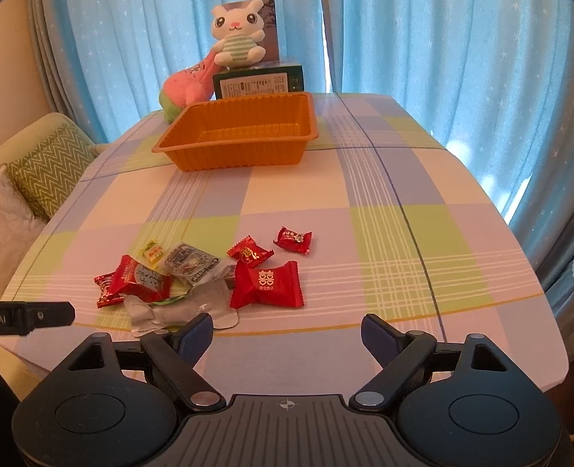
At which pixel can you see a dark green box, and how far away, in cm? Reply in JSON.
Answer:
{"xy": [258, 83], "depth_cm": 56.4}

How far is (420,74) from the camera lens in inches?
28.37

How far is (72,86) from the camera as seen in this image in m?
1.01

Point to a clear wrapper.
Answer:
[183, 310]

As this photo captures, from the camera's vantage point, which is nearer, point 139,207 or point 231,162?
point 139,207

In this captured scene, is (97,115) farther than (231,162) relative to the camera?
Yes

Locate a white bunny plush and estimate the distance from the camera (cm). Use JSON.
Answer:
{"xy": [239, 32], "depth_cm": 51.0}

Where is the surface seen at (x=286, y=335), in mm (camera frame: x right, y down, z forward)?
(0, 91, 240)

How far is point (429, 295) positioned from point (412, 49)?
0.80m

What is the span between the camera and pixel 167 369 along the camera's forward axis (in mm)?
66

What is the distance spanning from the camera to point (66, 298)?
0.916ft

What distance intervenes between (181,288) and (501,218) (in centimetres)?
44.6

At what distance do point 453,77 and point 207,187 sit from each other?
2.647 ft

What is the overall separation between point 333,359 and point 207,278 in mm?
138

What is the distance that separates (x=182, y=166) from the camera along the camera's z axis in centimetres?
45.5

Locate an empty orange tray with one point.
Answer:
(239, 133)

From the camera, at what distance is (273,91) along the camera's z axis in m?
0.58

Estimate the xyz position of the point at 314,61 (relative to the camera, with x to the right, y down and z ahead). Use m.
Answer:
(0.085, -0.531, 0.749)

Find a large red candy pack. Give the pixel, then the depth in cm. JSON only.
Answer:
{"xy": [267, 286], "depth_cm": 25.2}

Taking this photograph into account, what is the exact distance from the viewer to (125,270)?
254 mm

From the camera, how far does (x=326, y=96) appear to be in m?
0.75

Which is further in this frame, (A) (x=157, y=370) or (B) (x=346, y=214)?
(B) (x=346, y=214)
